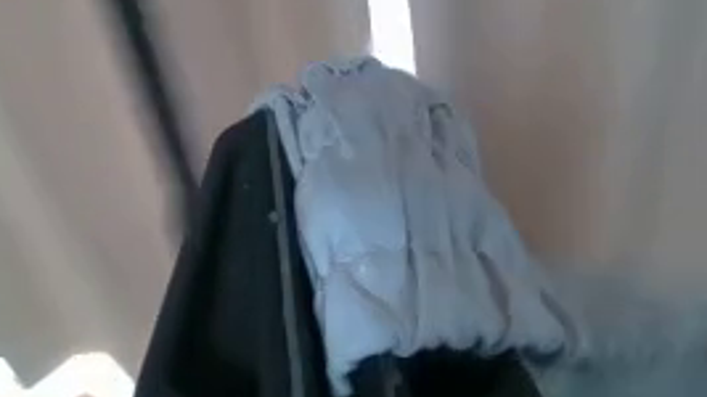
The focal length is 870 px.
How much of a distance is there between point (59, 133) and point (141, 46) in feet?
1.620

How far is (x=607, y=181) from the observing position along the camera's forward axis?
0.811m

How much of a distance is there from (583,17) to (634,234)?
0.272 m

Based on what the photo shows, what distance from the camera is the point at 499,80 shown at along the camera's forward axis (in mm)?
744

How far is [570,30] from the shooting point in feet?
2.277

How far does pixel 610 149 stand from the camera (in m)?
0.778

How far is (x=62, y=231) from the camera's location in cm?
93.2

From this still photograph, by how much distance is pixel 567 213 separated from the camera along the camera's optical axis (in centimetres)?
85.1

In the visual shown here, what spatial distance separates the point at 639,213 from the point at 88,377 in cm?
81.7

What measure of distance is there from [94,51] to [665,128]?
494 millimetres

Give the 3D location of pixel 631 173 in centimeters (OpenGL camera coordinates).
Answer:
(24.0, 2.4, -80.4)

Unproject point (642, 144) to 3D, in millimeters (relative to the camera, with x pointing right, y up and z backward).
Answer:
(241, 48, -779)

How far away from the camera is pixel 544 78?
738mm

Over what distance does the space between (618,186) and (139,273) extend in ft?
1.768

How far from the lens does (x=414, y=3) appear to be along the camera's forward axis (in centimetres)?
65.9

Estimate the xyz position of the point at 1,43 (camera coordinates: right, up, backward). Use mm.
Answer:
(-307, 135, -707)

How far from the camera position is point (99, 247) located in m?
0.960

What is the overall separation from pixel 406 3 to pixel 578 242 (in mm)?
346
